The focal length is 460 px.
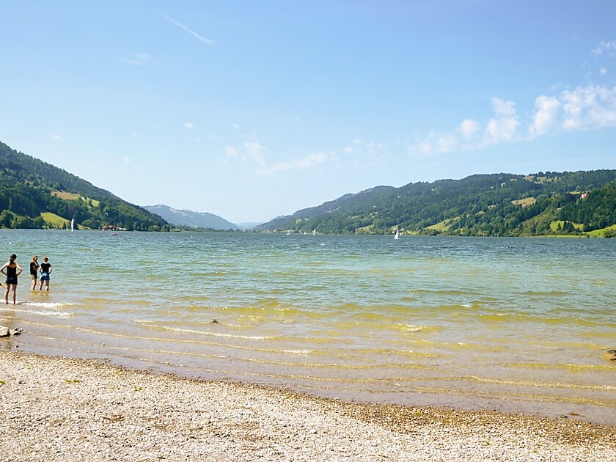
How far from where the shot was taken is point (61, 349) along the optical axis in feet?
51.3

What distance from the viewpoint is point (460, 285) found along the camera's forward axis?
36.9 m

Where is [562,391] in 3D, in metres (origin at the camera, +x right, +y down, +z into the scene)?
(6.83, 4.33, 12.32)

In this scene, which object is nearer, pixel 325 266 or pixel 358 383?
pixel 358 383

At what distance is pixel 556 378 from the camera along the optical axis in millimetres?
13443

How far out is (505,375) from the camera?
1360 centimetres

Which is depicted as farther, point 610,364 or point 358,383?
point 610,364

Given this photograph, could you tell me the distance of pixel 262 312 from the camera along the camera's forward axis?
23.8m

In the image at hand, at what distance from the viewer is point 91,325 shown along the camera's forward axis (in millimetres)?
19934

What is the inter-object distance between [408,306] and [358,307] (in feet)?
9.40

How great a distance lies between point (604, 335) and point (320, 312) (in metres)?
12.7

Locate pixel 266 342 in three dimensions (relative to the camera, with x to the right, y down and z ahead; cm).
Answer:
(-156, 420, 1735)

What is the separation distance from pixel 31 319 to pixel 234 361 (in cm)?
1189

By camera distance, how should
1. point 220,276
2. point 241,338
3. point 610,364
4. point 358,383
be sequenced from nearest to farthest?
1. point 358,383
2. point 610,364
3. point 241,338
4. point 220,276

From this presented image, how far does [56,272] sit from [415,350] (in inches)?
1485

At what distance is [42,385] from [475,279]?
38338 mm

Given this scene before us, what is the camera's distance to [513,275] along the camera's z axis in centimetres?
4696

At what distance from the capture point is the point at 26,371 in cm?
1248

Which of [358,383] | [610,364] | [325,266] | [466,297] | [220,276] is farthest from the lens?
[325,266]

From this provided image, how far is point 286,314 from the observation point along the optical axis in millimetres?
23099

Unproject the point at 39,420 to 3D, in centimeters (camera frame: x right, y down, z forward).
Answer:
(-525, 371, 902)

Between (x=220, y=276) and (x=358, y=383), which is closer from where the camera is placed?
(x=358, y=383)

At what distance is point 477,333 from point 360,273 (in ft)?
92.5
